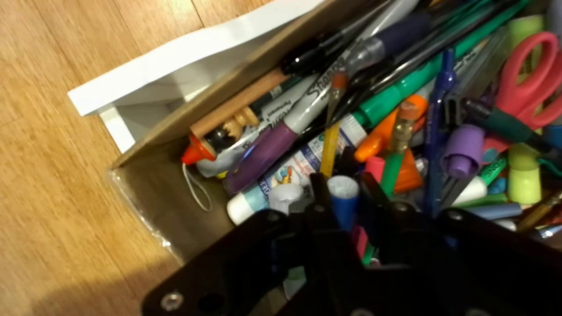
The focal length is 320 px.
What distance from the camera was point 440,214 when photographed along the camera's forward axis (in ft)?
0.40

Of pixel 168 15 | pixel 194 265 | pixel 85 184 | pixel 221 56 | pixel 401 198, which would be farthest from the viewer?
pixel 85 184

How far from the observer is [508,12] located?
17.9 cm

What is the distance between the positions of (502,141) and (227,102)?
0.514 ft

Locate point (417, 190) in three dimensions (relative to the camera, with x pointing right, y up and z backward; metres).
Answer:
(0.082, -0.018, -0.196)

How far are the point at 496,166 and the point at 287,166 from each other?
0.488ft

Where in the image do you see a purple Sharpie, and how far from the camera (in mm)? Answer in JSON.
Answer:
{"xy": [263, 158], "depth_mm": 173}

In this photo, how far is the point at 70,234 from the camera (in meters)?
0.72

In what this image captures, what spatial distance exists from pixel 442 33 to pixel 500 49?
0.122ft

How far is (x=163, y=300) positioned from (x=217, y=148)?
0.297ft

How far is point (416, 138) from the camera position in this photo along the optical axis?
0.610 ft

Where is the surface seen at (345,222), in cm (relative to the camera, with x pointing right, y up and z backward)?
(3.0, -3.0, -15.5)

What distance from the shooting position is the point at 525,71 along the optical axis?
7.26 inches

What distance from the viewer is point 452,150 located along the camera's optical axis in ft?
0.54

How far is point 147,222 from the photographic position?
0.14m

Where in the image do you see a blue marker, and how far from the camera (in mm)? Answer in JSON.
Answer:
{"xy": [344, 209], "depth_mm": 153}

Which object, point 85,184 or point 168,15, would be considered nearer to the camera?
point 168,15

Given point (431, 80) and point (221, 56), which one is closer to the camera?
point (431, 80)

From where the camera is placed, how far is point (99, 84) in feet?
0.66
